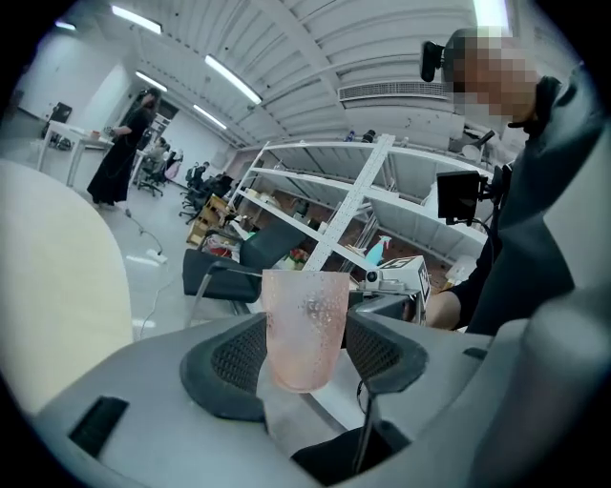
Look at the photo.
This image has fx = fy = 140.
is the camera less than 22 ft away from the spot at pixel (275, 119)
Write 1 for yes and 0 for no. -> 1
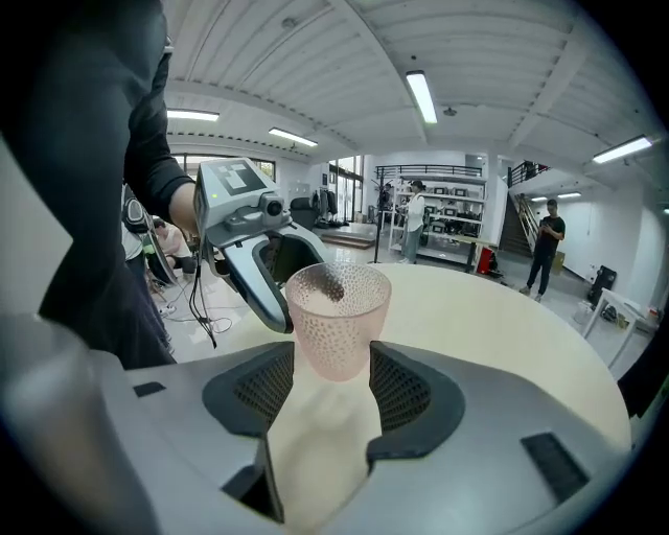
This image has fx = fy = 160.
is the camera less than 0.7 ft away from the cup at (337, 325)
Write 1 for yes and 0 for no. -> 1
